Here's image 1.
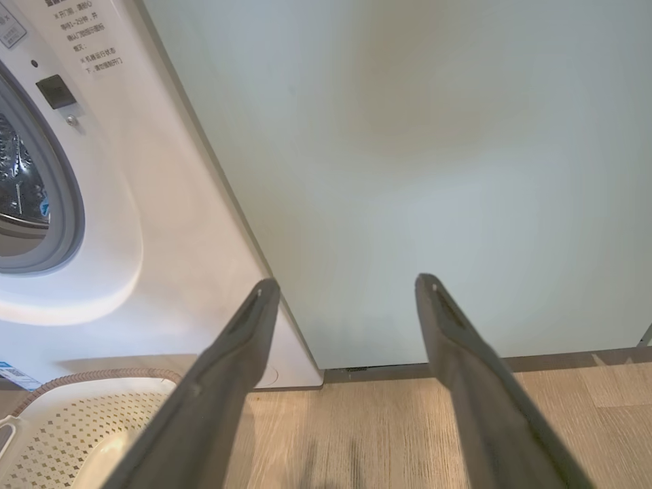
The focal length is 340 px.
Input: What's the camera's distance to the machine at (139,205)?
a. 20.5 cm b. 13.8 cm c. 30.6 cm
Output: c. 30.6 cm
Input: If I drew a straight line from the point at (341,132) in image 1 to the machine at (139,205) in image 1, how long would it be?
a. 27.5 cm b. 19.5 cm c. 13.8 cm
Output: b. 19.5 cm
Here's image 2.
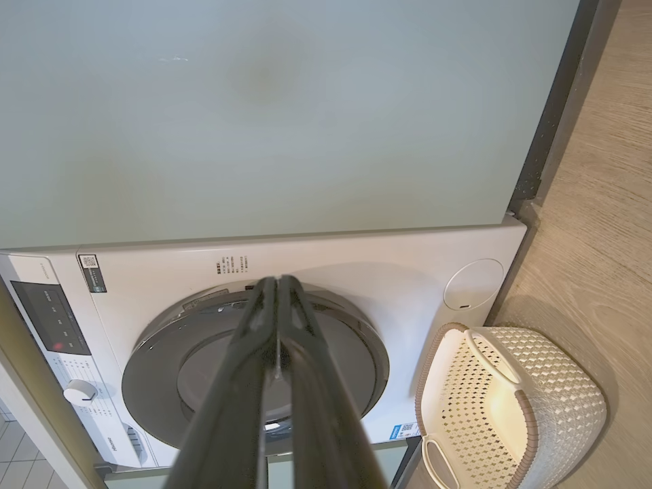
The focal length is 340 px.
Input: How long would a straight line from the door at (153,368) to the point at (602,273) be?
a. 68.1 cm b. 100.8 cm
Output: a. 68.1 cm
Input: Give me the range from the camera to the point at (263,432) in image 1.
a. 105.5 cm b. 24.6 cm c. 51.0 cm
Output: c. 51.0 cm
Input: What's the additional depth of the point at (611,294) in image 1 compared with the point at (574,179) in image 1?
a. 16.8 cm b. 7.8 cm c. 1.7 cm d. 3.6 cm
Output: b. 7.8 cm
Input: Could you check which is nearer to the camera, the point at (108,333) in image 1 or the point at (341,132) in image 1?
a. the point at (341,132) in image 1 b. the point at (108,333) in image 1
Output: a. the point at (341,132) in image 1
